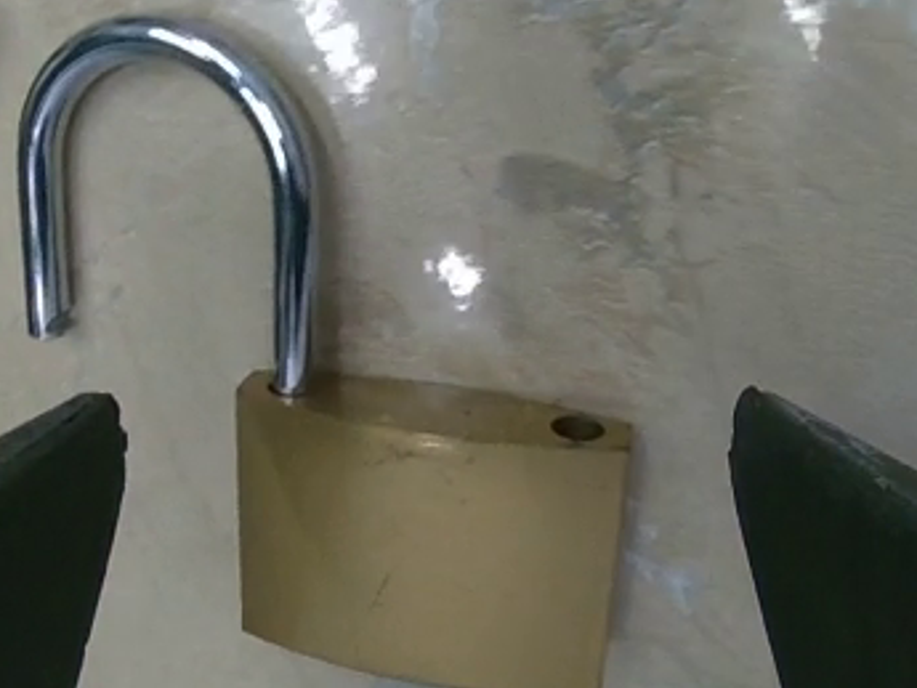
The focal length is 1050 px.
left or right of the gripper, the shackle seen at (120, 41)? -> Left, that's it.
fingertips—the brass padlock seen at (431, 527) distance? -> Distance is 1.2 in.
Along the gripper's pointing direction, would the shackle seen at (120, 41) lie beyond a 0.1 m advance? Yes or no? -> no
